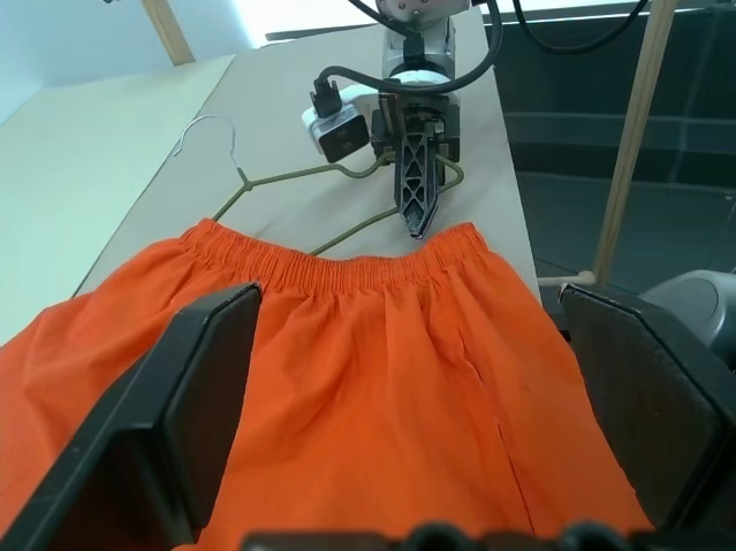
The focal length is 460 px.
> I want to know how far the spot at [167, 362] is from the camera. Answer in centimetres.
It's roughly 6.8 cm from the lens.
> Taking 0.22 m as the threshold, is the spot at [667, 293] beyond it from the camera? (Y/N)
Y
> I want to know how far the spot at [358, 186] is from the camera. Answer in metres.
Around 0.421 m.
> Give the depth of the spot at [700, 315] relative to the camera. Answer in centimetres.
That's 36.6 cm.
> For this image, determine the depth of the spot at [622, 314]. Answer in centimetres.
Approximately 8.1 cm.
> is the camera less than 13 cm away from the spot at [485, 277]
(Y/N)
N
